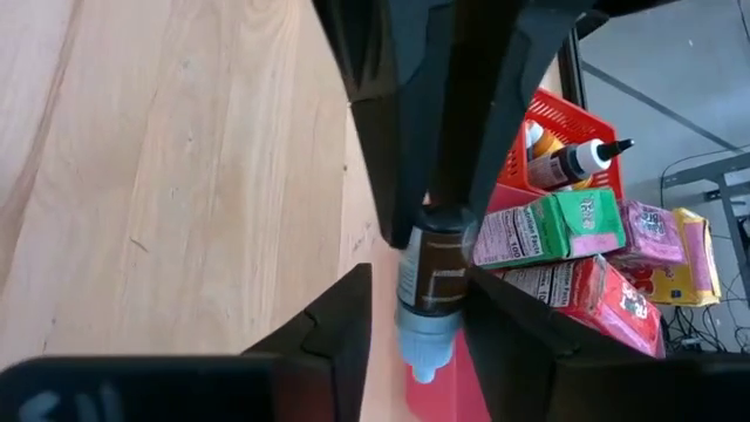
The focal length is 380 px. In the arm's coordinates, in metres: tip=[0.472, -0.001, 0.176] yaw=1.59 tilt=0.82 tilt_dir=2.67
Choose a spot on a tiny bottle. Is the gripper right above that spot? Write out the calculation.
Tiny bottle: pixel (431, 279)
Going straight down, the gripper lands at: (413, 277)
Offset right in the image ~ -0.008 m (as if seen from straight overhead; perspective puts the point's pixel right of the landing spot)
Offset up in the image ~ -0.005 m
Image right, in the arm's axes = (cos(yaw), sin(yaw)) = (cos(1.59), sin(1.59)) = (-0.019, 1.000)
Image up, in the arm's axes = (-sin(yaw), cos(yaw)) = (-1.000, -0.019)
Move = offset right * image right + offset up * image up = -0.008 * (-0.019, 1.000) + (-0.005) * (-1.000, -0.019) = (0.005, -0.008) m
New position = tip + move = (0.472, -0.001) + (0.005, -0.008) = (0.477, -0.009) m
Distance to move = sqrt(0.005**2 + (-0.008)**2) = 0.009 m
Lined up (within 0.02 m)? 0.009 < 0.02, so yes
